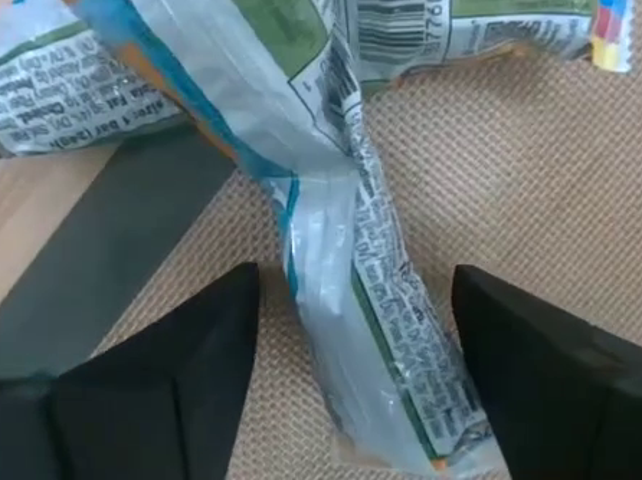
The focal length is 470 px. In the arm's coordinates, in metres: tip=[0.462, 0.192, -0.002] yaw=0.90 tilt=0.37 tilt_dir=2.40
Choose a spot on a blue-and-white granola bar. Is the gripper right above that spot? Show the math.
Blue-and-white granola bar: pixel (349, 270)
Where the gripper would land: (356, 295)
Gap right in the image ≈ -0.004 m
Gap up in the image ≈ 0.008 m
Image right, in the arm's axes = (cos(yaw), sin(yaw)) = (cos(0.90), sin(0.90)) = (0.622, 0.783)
Image up, in the arm's axes = (-sin(yaw), cos(yaw)) = (-0.783, 0.622)
Move = gap right * image right + gap up * image up = -0.004 * (0.622, 0.783) + 0.008 * (-0.783, 0.622) = (-0.009, 0.002) m
New position = tip + move = (0.462, 0.192) + (-0.009, 0.002) = (0.453, 0.194) m
Distance to move = sqrt((-0.009)^2 + 0.002^2) = 0.009 m
Lined up (within 0.02 m)? 0.009 < 0.02, so yes
